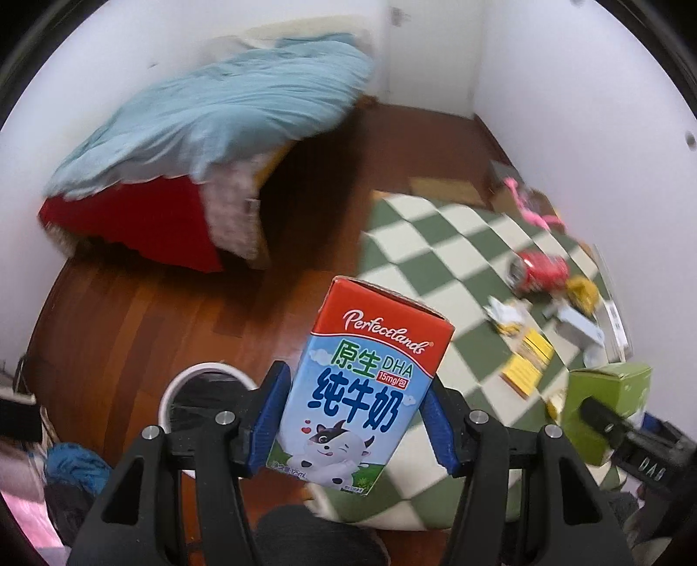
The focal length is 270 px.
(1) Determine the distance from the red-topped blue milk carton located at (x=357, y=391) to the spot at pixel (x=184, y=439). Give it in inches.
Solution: About 2.4 inches
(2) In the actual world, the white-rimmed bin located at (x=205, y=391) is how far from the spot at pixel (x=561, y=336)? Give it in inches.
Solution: About 29.5 inches
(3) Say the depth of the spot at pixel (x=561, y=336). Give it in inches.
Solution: About 13.9 inches
